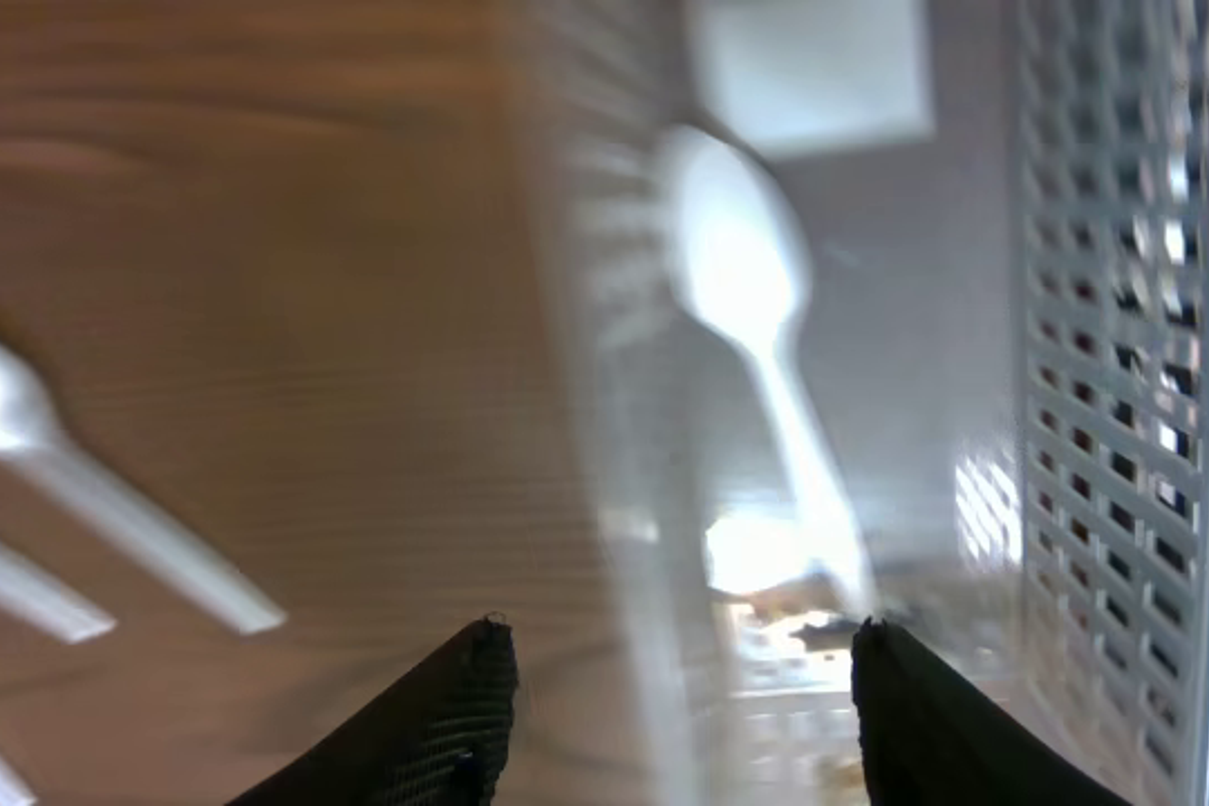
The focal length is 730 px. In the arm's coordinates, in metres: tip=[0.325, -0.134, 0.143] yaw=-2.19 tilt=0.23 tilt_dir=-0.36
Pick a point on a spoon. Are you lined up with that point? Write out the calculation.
Spoon: pixel (742, 278)
Where the gripper would land: (700, 397)
Gap right in the image ≈ 0.013 m
Gap up in the image ≈ 0.040 m
Image right, in the arm's axes = (cos(yaw), sin(yaw)) = (cos(-2.19), sin(-2.19)) = (-0.580, -0.814)
Image up, in the arm's axes = (-sin(yaw), cos(yaw)) = (0.814, -0.580)
Move = gap right × image right + gap up × image up = 0.013 × (-0.580, -0.814) + 0.040 × (0.814, -0.580) = (0.025, -0.034) m
New position = tip + move = (0.325, -0.134) + (0.025, -0.034) = (0.350, -0.168) m
Length of the move = √(0.025² + (-0.034)²) = 0.042 m
Lined up (within 0.02 m)? 0.042 ≥ 0.02, so no
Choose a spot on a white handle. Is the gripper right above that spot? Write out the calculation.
White handle: pixel (59, 469)
Where the gripper would land: (700, 397)
Gap right in the image ≈ -0.242 m
Gap up in the image ≈ -0.035 m
Image right, in the arm's axes = (cos(yaw), sin(yaw)) = (cos(-2.19), sin(-2.19)) = (-0.580, -0.814)
Image up, in the arm's axes = (-sin(yaw), cos(yaw)) = (0.814, -0.580)
Move = gap right × image right + gap up × image up = -0.242 × (-0.580, -0.814) + (-0.035) × (0.814, -0.580) = (0.112, 0.217) m
New position = tip + move = (0.325, -0.134) + (0.112, 0.217) = (0.437, 0.083) m
Length of the move = √(0.112² + 0.217²) = 0.244 m
Lined up (within 0.02 m)? 0.244 ≥ 0.02, so no
